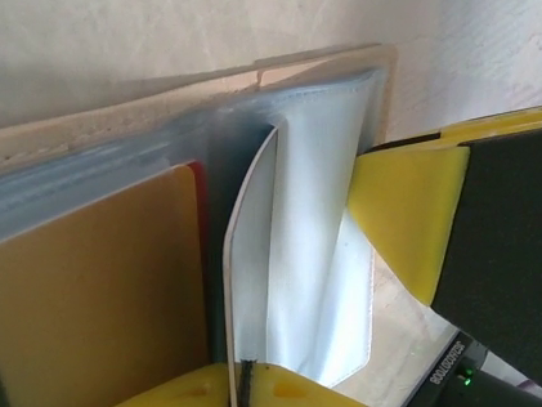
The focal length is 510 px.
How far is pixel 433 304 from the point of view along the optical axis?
11.0 centimetres

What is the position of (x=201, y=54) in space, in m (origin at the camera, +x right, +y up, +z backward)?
(-0.012, 0.025, -0.085)

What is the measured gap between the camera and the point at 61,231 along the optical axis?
0.07 meters

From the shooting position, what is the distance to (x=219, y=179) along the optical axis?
0.10m

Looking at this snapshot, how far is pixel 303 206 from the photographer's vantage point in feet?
0.39

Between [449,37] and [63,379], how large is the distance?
6.16 inches

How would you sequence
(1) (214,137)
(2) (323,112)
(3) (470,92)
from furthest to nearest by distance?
1. (3) (470,92)
2. (2) (323,112)
3. (1) (214,137)

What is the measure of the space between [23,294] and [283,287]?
0.07m

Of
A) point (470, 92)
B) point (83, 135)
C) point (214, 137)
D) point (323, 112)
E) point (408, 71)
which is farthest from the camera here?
point (470, 92)

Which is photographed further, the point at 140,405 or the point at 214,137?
the point at 214,137

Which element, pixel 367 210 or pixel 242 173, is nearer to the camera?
pixel 242 173

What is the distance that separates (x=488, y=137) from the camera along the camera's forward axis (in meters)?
0.10

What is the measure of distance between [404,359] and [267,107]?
0.646 feet

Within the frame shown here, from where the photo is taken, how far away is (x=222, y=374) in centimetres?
8.4

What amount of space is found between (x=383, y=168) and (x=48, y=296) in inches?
3.11

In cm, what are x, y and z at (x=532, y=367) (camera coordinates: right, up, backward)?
(5.1, -3.2, -10.1)

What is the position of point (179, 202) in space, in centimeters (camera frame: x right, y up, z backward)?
(-1.7, 0.0, -9.1)

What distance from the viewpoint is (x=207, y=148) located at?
0.09 meters

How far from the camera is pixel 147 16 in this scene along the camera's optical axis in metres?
0.07

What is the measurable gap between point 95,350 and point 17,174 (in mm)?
35

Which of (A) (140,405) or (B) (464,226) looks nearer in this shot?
(A) (140,405)

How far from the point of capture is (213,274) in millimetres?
106
